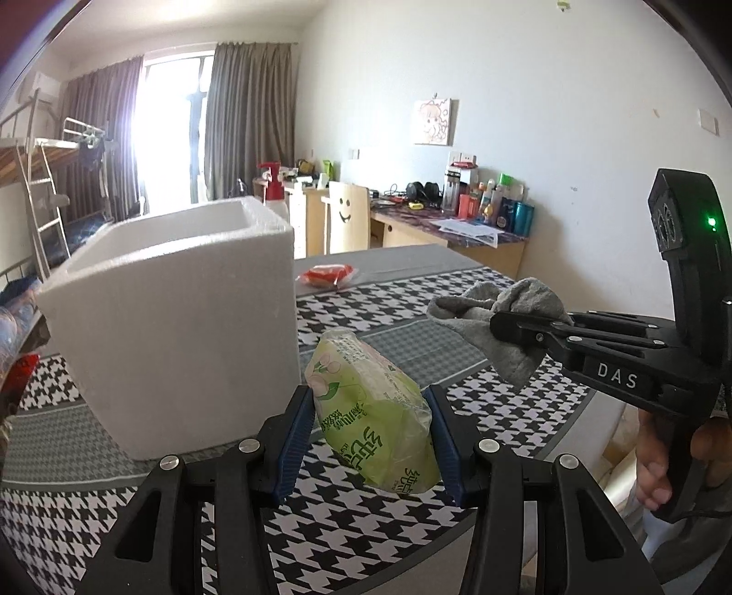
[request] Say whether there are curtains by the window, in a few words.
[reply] Yes, there are curtains.
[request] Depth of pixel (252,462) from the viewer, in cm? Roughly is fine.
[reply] 7
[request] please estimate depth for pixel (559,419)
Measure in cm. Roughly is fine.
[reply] 24
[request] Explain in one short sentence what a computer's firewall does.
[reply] A firewall filters network traffic to block unwanted connections.
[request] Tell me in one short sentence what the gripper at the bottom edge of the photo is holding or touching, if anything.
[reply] It has a green and white plastic packet between its jaws.
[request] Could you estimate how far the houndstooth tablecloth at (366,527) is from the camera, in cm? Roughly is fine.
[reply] 15
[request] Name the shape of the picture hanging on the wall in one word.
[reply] Rectangular
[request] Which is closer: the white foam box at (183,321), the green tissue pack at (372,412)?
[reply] green tissue pack
